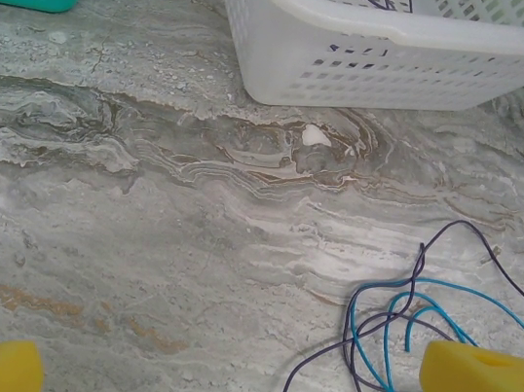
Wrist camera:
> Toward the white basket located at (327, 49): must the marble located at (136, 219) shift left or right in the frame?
right
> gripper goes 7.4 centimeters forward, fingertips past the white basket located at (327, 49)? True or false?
False
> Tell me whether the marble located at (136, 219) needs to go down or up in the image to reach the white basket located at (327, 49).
up
